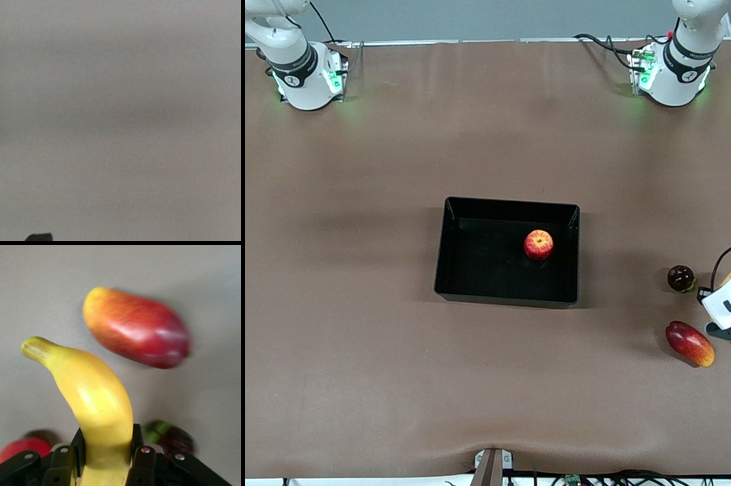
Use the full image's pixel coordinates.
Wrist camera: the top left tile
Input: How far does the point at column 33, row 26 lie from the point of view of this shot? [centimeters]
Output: ~64.5 cm.
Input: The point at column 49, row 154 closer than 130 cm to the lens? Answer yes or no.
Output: Yes.
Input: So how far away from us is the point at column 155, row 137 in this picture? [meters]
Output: ~0.659 m.
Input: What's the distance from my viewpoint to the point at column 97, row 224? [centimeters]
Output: ~72.8 cm.
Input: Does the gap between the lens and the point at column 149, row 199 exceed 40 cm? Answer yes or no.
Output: Yes.
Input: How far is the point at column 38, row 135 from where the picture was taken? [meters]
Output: ~0.699 m.
